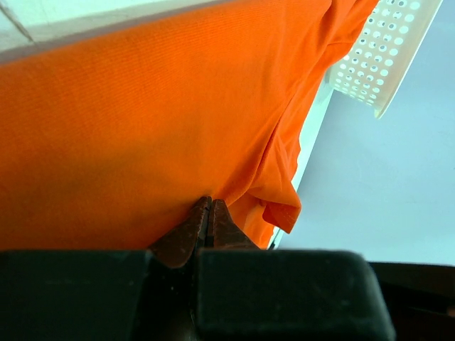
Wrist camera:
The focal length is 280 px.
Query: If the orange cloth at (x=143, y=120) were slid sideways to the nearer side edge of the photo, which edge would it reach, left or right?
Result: left
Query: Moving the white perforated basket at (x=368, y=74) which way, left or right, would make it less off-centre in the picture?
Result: left
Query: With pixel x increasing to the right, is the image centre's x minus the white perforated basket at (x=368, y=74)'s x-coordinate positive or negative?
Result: negative
